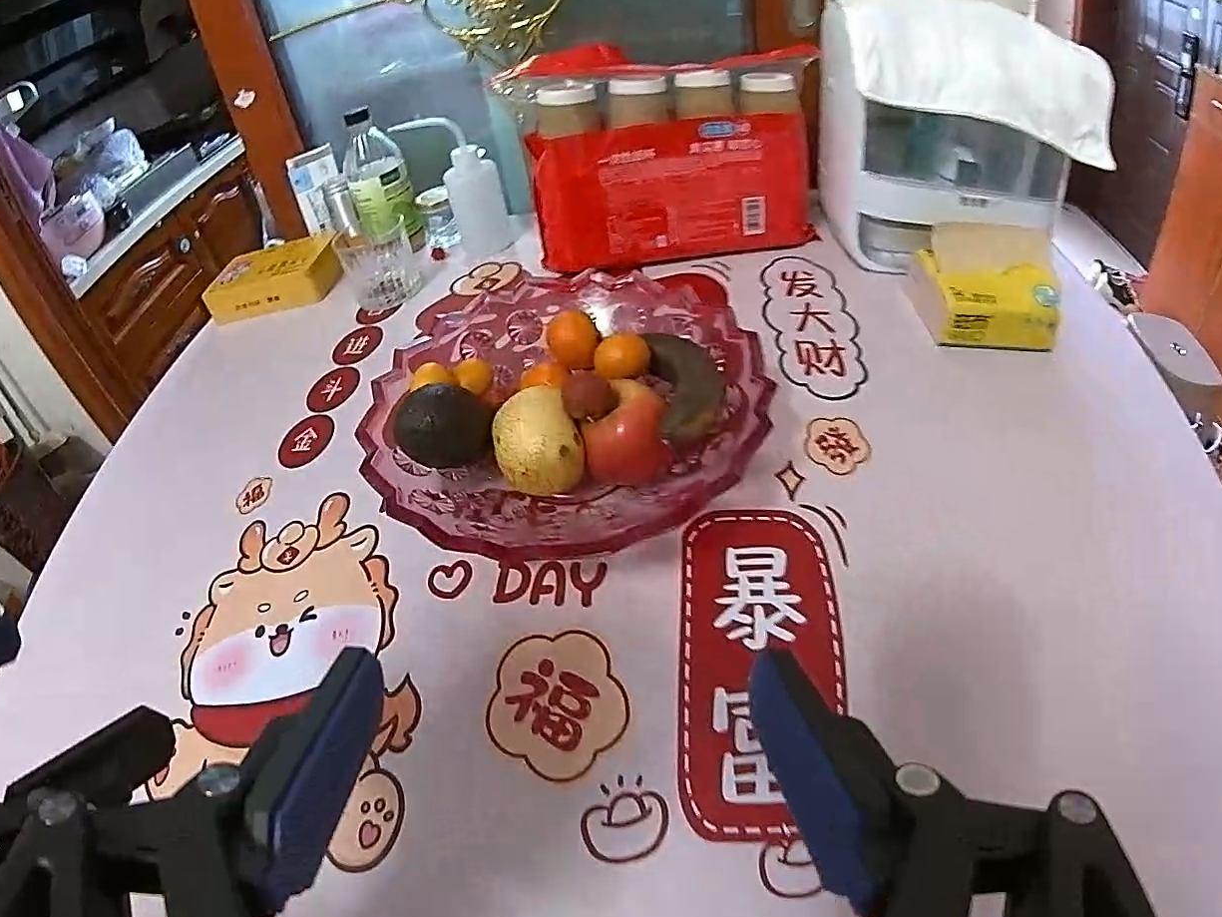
Depth check: which is nearer the camera, the dark avocado or the yellow tin?
Answer:
The dark avocado.
How far apart, point to point, are the red apple located at (629,438) and the yellow tissue pack located at (989,286)?
Answer:
37.4 cm.
Compute the norm of the vector from the yellow tin located at (275,276) to the yellow pear located at (535,441).
Answer:
49.4 cm.
open gripper how much for the yellow pear?
Answer:
5.7 cm.
What's the distance to the yellow tissue pack from the camera position?
Answer:
42.6 cm.
The white appliance located at (944,137) and the dark avocado located at (443,426): distance?
Answer:
51.7 cm.
